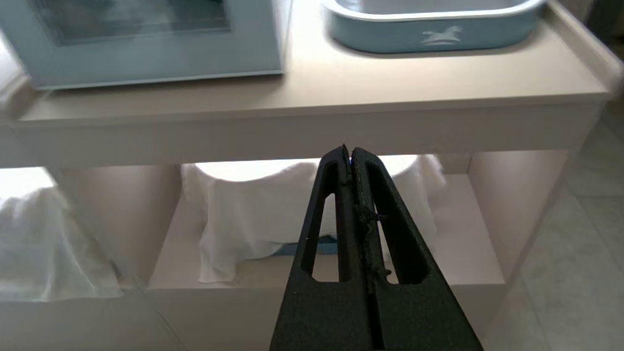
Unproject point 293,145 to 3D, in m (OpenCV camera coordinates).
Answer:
(-0.029, -0.046, 0.609)

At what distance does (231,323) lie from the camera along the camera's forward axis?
1.074 meters

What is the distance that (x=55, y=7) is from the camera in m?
0.542

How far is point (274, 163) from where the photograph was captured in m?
0.852

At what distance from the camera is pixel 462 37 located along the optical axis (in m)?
0.621

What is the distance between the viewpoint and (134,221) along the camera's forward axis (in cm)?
91.4

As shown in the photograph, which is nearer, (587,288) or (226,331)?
(226,331)

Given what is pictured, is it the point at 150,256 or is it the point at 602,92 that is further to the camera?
the point at 150,256

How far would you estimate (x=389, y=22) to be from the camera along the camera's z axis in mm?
615

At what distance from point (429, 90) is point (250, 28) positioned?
0.264 meters

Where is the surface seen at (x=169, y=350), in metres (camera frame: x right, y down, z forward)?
(-0.439, 0.537, 1.221)

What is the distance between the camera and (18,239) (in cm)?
95.5

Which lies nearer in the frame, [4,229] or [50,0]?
[50,0]

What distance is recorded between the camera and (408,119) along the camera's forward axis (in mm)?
570

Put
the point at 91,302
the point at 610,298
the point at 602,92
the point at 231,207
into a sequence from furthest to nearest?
the point at 610,298 > the point at 91,302 > the point at 231,207 > the point at 602,92

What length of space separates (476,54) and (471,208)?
526mm

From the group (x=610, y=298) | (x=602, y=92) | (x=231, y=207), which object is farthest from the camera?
(x=610, y=298)

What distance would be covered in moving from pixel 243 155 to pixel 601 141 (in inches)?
68.36

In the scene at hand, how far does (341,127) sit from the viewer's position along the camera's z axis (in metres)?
0.582

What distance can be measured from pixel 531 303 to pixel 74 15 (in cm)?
141.1

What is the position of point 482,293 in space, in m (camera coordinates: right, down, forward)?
(0.402, 0.279, 0.932)

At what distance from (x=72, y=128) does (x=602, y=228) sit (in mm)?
1668

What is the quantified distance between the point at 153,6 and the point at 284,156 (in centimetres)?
27.6
